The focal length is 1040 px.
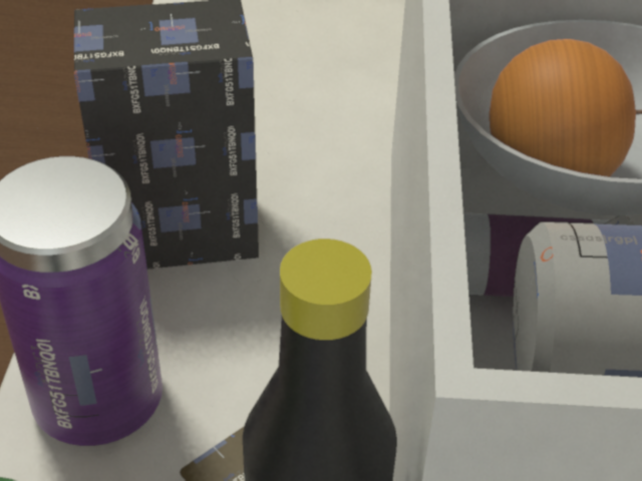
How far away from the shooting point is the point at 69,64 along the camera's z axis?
1979 mm

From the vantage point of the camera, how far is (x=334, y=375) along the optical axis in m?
0.35

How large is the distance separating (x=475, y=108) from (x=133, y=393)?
24.6 centimetres

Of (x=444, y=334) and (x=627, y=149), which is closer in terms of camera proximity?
(x=444, y=334)

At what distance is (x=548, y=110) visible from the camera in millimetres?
513

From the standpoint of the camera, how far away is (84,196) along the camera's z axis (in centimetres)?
48.2

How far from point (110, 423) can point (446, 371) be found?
0.895 ft

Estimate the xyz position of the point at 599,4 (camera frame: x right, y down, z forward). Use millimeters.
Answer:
(169, -144, 634)

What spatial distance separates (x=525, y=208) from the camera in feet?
2.30

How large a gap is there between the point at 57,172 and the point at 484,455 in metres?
0.26

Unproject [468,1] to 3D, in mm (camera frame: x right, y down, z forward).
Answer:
(90, -146, 637)

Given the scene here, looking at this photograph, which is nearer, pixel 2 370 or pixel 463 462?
pixel 463 462

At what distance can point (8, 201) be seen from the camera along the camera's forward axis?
47.8cm

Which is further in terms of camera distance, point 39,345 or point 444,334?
point 39,345

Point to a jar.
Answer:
(75,298)

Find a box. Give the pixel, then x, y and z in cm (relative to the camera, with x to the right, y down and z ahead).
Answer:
(175, 122), at (-8.1, -6.6, 58.0)

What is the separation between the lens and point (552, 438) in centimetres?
32.7

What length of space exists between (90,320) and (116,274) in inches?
1.05

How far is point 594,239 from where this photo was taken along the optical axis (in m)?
0.43
